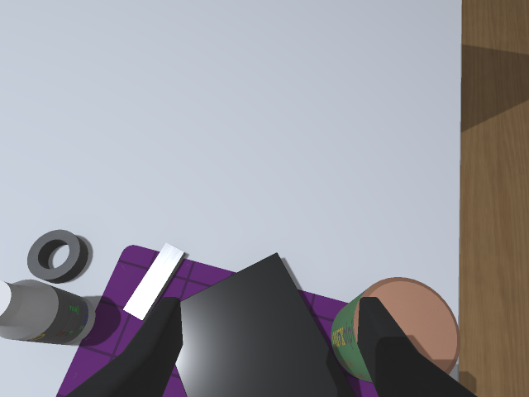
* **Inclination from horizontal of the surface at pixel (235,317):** 0 degrees
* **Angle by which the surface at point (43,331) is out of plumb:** 0 degrees
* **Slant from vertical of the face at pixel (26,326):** 24 degrees
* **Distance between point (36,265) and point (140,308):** 11.8 cm
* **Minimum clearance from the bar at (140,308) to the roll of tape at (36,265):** 6.8 cm
